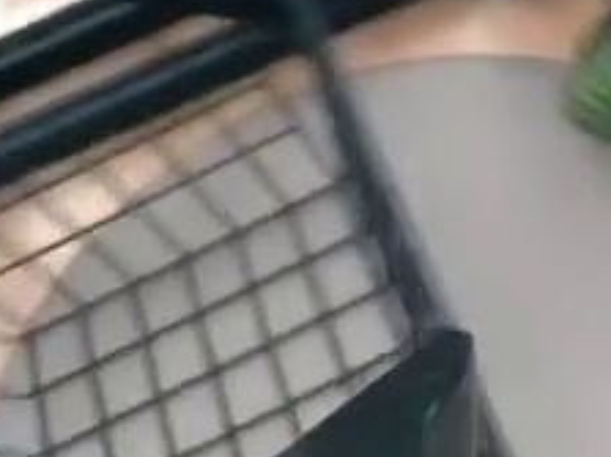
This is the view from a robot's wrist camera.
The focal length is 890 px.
- Check if the surface at (x=541, y=389) is closer to camera than the surface at (x=69, y=39).
- Yes
- Which sits further from the lens, the surface at (x=217, y=283) or the surface at (x=527, y=406)?
- The surface at (x=217, y=283)
- Could you tell me how far apart the surface at (x=45, y=58) and the surface at (x=527, y=406) really are? A rough figure will do.
- 12in
- What margin of depth does the surface at (x=45, y=58) have over the surface at (x=464, y=280)? A rough figure will do.
- 5in
